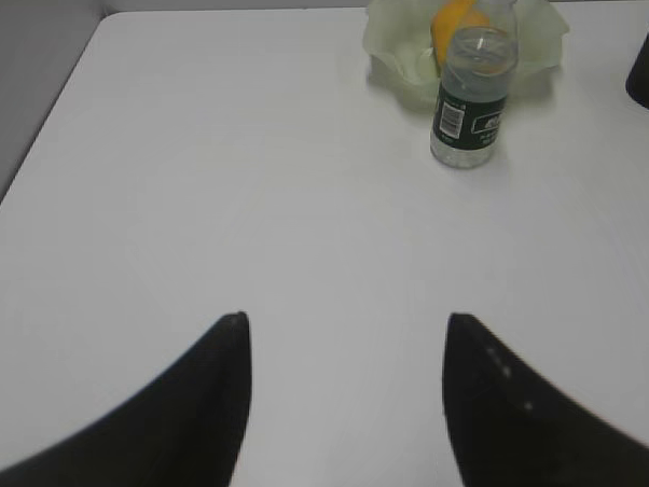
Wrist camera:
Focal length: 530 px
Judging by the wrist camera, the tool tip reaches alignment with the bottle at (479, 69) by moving up.
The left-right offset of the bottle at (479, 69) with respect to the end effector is 10.7 centimetres right.
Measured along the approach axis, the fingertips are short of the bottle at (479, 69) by 32.6 centimetres.
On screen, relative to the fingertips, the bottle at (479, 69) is higher.
